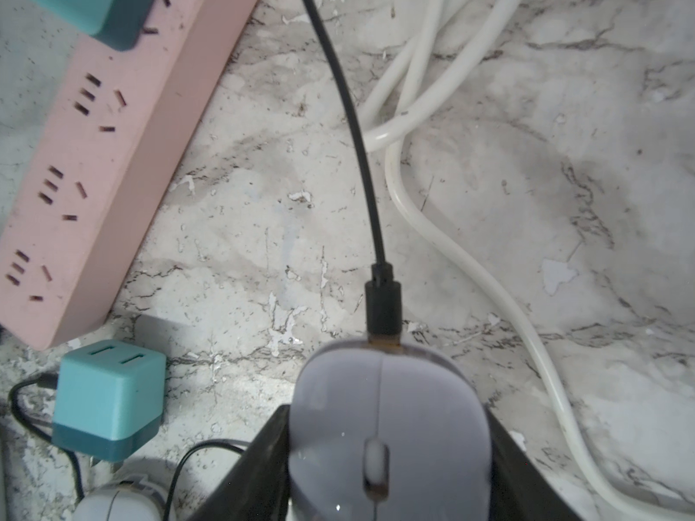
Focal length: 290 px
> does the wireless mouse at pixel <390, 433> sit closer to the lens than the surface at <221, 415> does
Yes.
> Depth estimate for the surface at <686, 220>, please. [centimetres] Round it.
About 11 centimetres.
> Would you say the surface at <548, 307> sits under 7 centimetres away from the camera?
No.
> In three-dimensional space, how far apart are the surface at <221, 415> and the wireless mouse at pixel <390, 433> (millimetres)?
About 132 millimetres.
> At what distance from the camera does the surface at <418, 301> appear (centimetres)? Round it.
About 14 centimetres.
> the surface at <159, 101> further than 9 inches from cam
No.
